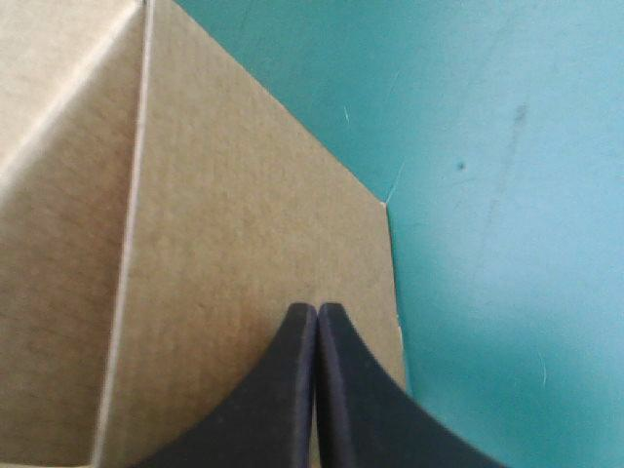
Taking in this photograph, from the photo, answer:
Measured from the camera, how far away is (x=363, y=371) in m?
0.086

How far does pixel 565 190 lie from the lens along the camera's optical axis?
22.5cm

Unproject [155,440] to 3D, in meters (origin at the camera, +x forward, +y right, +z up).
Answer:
(0.089, -0.029, -0.042)

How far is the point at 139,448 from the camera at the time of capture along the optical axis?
86mm

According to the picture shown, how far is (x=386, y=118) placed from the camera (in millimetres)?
270

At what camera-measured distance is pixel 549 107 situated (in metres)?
0.236

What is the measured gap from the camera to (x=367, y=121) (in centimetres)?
27.5

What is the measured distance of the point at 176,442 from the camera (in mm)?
64

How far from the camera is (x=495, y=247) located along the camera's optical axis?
0.758 ft

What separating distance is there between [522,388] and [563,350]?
0.024 m

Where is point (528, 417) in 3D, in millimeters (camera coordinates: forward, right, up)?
(208, 93, -89)

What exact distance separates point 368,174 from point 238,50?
13.4 centimetres

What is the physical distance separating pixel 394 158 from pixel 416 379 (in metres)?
0.114

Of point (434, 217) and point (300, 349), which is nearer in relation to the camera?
point (300, 349)

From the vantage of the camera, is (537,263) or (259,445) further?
(537,263)

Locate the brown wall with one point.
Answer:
(235,224)

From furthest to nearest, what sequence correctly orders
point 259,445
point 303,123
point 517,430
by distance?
point 303,123, point 517,430, point 259,445
